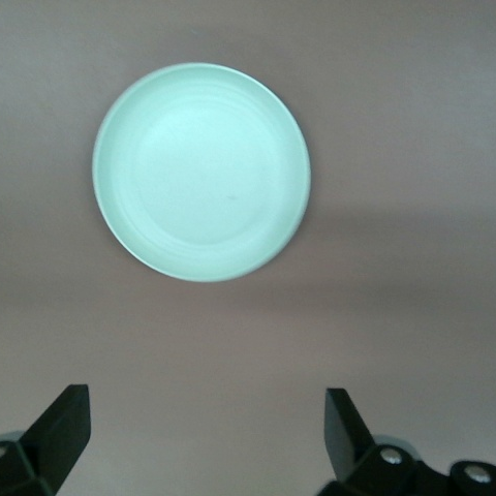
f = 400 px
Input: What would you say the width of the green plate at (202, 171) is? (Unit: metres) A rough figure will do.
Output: 0.23 metres
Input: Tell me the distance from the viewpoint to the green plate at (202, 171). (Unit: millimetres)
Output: 441 millimetres
